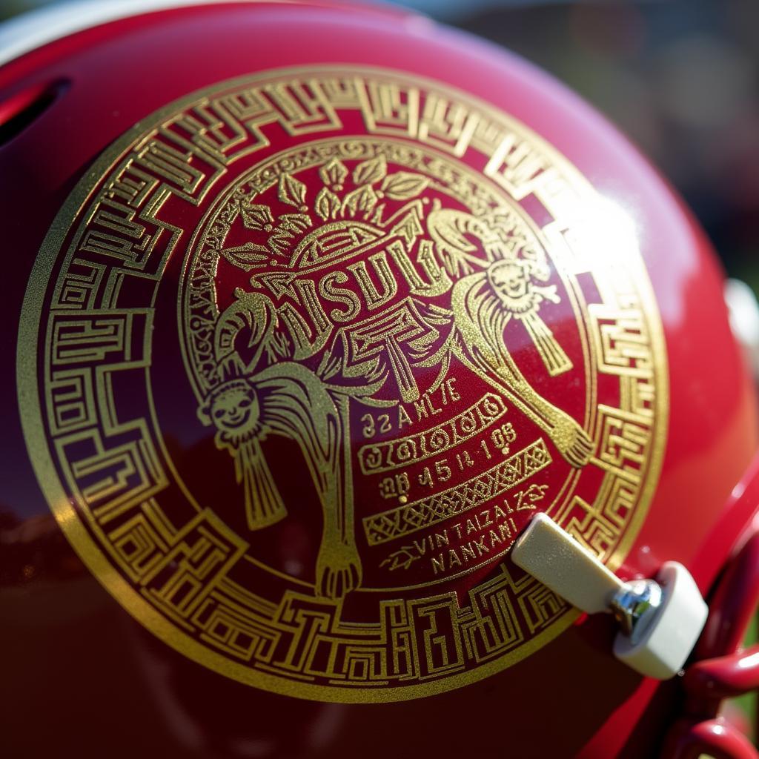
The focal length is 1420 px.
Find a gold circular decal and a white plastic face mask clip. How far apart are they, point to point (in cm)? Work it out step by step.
Gold circular decal: at (342, 381), depth: about 25.5 cm
White plastic face mask clip: at (631, 602), depth: about 26.8 cm
Offset across the image: about 6.9 cm
Depth offset = 26.8 - 25.5 = 1.3 cm
Distance = sqrt(offset across the image^2 + depth offset^2) = sqrt(6.9^2 + 1.3^2) = 7.0 cm
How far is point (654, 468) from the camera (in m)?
0.277
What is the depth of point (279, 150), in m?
0.269
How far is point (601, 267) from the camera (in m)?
0.281
